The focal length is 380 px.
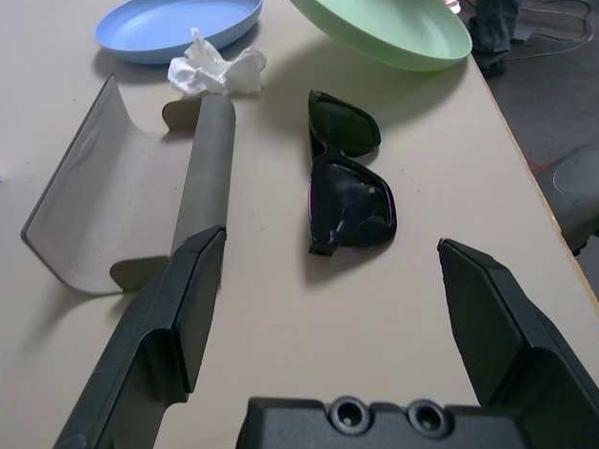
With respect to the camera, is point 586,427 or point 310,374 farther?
point 310,374

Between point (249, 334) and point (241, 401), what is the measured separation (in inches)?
1.27

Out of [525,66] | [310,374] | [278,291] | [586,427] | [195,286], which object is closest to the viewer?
[586,427]

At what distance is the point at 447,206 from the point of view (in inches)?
8.94

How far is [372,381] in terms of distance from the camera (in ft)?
0.54

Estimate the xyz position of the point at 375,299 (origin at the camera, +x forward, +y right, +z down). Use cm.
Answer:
(19.2, 3.9, 3.8)

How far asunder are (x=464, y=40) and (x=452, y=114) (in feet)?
0.35

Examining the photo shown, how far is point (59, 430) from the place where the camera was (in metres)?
0.17

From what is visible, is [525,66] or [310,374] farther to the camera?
[525,66]

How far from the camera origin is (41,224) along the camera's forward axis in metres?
0.18

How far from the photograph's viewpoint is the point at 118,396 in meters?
0.06

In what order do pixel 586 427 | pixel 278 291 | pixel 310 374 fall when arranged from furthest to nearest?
pixel 278 291 > pixel 310 374 > pixel 586 427

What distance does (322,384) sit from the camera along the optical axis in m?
0.17

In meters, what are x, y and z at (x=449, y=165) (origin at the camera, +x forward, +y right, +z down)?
(0.250, 0.100, -0.039)

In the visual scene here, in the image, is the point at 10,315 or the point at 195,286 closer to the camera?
the point at 195,286

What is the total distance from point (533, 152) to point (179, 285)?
1470 mm

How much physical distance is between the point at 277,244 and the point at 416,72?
215 millimetres

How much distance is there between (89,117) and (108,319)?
0.13 metres

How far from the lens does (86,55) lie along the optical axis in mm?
439

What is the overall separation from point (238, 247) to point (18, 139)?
0.850 feet

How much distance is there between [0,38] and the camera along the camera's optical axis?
19.65 inches

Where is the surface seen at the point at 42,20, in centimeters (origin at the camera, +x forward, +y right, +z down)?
(53.1, -36.9, -29.4)

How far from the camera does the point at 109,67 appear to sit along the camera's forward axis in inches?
16.18
